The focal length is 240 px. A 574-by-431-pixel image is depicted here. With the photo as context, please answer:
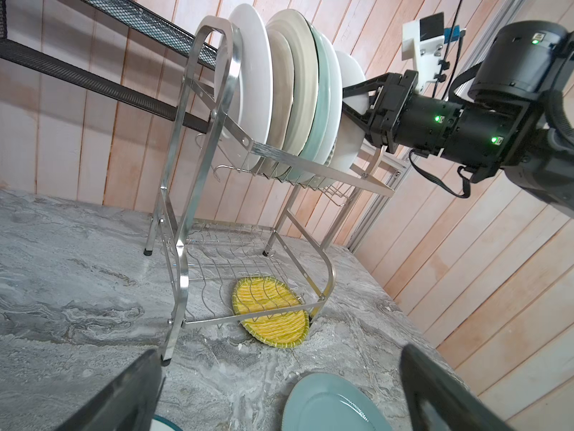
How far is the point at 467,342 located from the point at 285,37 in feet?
2.892

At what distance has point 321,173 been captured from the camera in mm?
298

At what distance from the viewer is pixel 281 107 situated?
0.275 meters

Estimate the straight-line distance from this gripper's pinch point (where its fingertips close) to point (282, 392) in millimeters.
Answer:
374

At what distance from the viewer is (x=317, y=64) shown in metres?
0.271

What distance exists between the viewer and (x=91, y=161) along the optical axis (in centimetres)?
52.8

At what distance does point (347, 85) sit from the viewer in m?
0.340

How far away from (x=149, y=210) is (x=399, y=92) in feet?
2.039

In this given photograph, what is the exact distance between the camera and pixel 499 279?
698 mm

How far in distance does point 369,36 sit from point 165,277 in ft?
2.498

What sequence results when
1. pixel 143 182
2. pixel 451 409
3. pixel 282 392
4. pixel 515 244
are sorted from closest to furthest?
pixel 451 409 → pixel 282 392 → pixel 143 182 → pixel 515 244

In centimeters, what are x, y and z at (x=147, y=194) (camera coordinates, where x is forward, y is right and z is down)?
(61.5, -36.1, -5.0)

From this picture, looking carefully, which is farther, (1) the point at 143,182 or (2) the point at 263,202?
(2) the point at 263,202

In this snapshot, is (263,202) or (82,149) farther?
(263,202)

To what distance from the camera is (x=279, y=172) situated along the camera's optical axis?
1.114 feet

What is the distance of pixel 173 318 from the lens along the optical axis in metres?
0.311

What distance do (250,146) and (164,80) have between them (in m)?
0.422

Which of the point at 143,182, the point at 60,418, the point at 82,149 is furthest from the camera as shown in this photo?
the point at 143,182

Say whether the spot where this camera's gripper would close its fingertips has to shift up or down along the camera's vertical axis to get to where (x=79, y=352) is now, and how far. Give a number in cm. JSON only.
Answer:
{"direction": "down", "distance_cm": 11.7}

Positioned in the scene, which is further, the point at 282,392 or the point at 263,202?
the point at 263,202

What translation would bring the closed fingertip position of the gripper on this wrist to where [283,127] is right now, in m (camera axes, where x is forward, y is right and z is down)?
(0.186, -0.001, -0.147)

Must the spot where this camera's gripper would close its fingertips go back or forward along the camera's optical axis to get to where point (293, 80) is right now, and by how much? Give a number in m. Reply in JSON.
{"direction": "forward", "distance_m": 0.178}

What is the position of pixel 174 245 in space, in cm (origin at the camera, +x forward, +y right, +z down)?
(33.2, -15.8, 3.9)

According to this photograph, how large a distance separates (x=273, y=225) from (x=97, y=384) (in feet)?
2.021

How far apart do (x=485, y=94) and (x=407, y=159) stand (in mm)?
713

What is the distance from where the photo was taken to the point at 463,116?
27.5 cm

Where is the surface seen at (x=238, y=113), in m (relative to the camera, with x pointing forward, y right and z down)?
(0.287, -0.059, -0.113)
